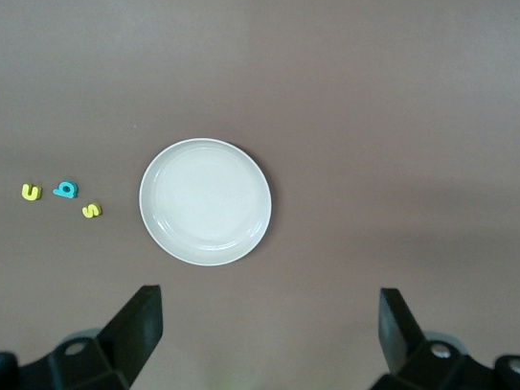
Must the end effector translate rightward to align with the plate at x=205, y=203? Answer yes or no.
Answer:
no
how far in front of the tool tip is the plate, along the approach
[inches] Round it. Digits only.
Answer:
16
